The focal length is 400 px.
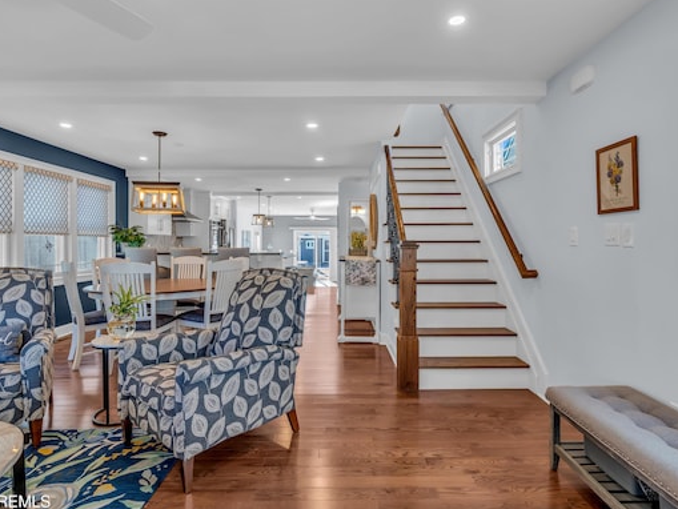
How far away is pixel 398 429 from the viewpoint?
266cm

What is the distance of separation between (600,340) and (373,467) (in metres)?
1.63

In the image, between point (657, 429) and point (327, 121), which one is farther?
point (327, 121)

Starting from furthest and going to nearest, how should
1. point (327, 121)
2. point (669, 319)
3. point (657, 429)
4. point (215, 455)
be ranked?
point (327, 121), point (215, 455), point (669, 319), point (657, 429)

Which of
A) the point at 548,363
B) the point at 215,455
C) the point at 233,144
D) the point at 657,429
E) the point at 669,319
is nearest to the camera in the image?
the point at 657,429

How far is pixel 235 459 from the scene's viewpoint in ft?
7.70

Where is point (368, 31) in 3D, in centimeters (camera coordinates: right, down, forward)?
(18, -133, 236)

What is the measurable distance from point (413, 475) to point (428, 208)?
3.32m

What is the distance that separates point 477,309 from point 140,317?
312 cm

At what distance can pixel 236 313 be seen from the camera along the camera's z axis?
268cm

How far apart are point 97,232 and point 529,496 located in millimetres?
6682

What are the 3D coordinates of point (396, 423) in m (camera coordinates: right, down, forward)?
(0.39, 1.14, 2.76)

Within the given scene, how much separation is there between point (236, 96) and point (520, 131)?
8.09 feet

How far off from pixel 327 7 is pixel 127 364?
2318mm

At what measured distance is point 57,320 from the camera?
17.3 ft

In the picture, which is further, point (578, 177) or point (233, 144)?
point (233, 144)

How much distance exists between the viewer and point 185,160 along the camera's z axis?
627cm

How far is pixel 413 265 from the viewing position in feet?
11.2

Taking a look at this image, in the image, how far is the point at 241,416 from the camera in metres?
2.27

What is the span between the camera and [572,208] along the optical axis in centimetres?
281

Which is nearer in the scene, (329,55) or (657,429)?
(657,429)

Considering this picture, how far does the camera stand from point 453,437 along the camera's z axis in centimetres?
256

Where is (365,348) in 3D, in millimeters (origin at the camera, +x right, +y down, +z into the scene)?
(318, 1099, 4753)
